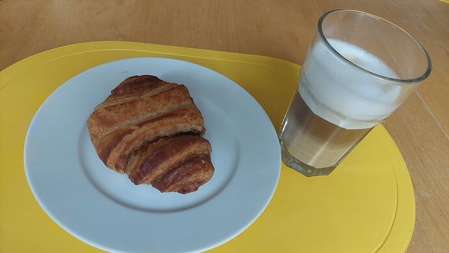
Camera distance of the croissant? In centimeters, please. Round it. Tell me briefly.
The croissant sits about 37 cm away.
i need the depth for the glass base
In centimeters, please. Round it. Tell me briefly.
42 cm from the camera.
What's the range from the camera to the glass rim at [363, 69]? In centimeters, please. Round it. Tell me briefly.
I'd estimate 33 cm.
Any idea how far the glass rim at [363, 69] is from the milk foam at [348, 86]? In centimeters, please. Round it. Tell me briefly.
Somewhere around 2 cm.
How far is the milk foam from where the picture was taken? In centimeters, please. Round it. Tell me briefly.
About 34 cm.
